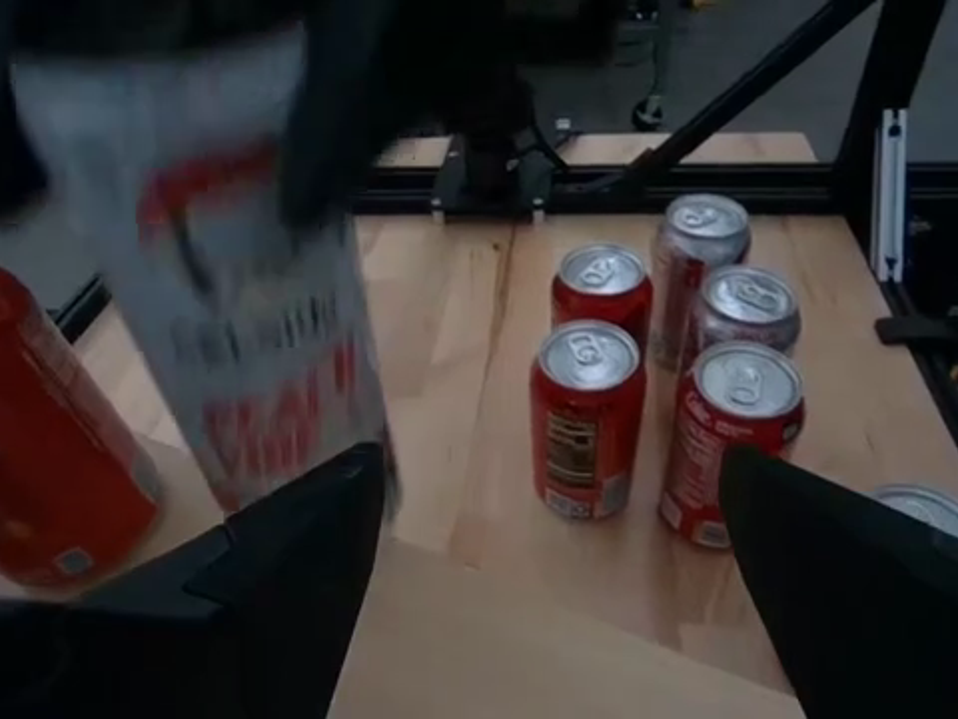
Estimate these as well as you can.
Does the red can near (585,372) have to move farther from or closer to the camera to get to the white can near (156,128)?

Closer

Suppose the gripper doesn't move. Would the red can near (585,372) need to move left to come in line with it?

Yes

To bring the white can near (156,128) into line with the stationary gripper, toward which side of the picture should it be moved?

Right

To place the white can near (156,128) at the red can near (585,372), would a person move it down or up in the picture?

Down

